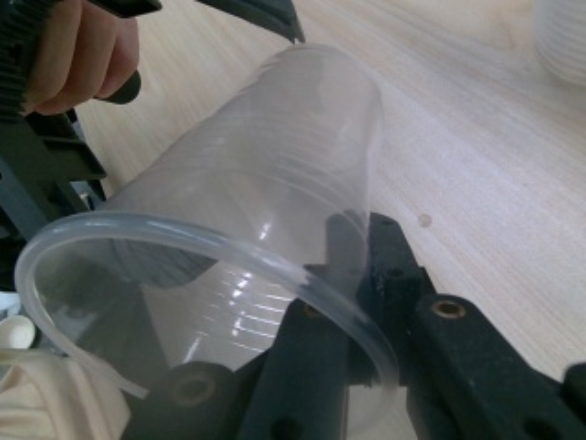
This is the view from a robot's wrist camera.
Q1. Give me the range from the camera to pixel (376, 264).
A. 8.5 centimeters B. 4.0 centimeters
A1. A

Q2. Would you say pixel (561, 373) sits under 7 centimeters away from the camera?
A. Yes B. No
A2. B

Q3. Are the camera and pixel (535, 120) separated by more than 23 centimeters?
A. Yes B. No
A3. B

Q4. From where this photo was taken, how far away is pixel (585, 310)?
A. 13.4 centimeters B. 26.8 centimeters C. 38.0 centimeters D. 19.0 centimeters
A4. A

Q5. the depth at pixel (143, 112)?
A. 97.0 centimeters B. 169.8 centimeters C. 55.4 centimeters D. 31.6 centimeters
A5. D

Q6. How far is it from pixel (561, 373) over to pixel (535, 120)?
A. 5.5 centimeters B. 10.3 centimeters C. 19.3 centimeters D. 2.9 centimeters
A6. B

